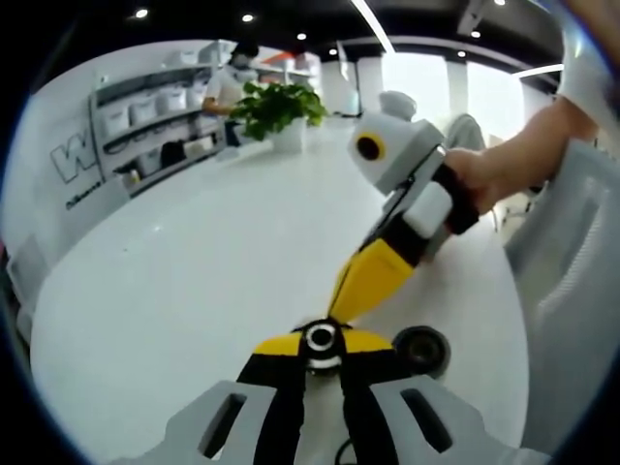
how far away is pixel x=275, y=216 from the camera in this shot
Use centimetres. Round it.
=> 30 cm
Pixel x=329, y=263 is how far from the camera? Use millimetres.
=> 207 mm
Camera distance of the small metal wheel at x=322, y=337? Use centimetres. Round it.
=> 11 cm
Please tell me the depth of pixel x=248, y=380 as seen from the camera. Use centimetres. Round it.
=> 6 cm
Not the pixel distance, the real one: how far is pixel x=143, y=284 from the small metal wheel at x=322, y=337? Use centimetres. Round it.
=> 25 cm
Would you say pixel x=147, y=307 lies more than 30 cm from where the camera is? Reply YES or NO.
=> NO
